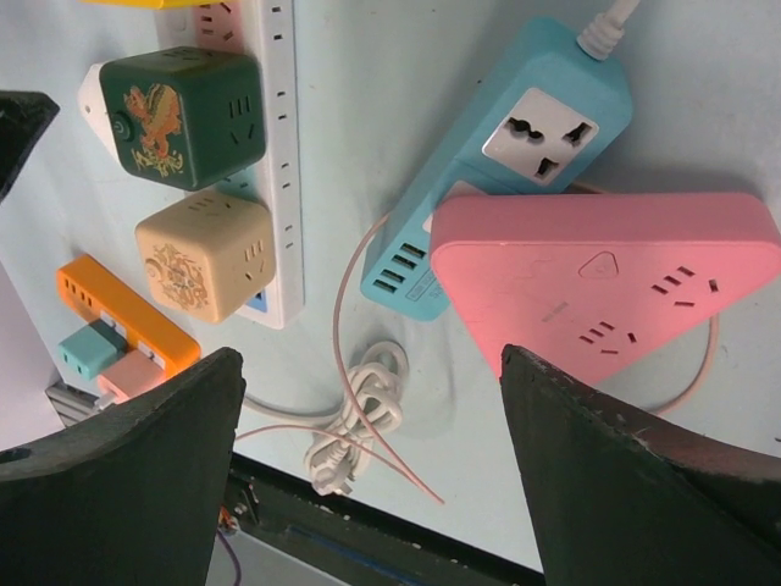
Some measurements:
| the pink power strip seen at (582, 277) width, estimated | 12.3 cm |
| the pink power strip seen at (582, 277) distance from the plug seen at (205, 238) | 19.0 cm |
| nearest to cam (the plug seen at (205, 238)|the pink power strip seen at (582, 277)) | The pink power strip |
